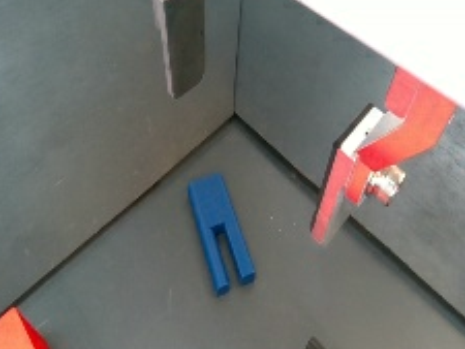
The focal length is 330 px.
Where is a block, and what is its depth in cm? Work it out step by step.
Location: (213, 213)
Endpoints: (202, 238), (237, 228)
Size in the image = √((237 - 202)² + (238 - 228)²) = 36 px
Physical size ≈ 3.6 cm
Depth = focal length × physical size / size in the image = 330 × 3.6 / 36 = 33.0 cm
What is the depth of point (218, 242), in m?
0.333
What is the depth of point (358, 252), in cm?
32.8
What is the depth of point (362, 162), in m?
0.105
